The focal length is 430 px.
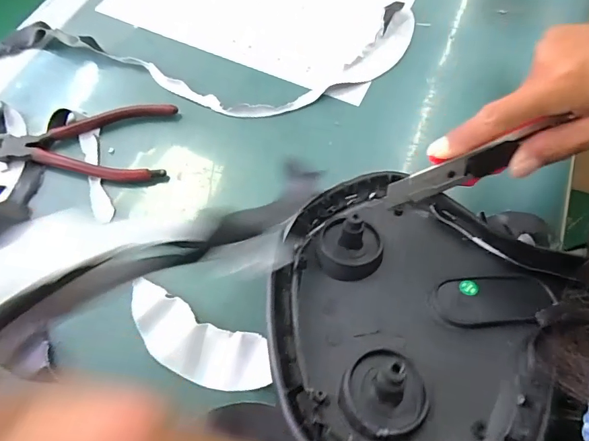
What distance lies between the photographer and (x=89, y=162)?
362 mm

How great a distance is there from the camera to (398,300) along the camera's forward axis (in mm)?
246

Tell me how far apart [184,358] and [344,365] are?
0.396 ft

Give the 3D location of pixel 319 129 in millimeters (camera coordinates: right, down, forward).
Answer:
(22, -80, 364)

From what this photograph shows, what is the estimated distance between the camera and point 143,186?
0.353 m

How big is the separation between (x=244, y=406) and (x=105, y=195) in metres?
0.193

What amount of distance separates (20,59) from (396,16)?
36.9cm

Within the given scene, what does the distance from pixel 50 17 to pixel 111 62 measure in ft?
0.331

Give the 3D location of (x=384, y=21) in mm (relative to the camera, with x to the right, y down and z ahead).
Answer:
(87, -194, 394)

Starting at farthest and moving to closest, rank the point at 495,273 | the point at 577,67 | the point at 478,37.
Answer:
the point at 478,37, the point at 495,273, the point at 577,67

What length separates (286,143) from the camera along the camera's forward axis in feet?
1.184

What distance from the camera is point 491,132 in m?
0.231

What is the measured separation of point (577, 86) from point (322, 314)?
7.21 inches

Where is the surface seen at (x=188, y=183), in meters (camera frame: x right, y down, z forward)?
(-0.087, -0.031, 0.354)

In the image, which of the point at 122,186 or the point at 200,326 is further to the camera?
the point at 122,186

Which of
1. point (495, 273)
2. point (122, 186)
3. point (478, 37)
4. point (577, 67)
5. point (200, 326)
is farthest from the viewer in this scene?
point (478, 37)

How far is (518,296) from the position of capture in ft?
0.823

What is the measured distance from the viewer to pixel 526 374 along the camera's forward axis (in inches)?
8.26

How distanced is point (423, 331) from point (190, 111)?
0.888 ft

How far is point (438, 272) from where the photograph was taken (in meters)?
0.259

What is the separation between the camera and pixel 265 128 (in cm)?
36.9

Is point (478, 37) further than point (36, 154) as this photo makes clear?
Yes

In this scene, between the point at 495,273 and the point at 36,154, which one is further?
the point at 36,154
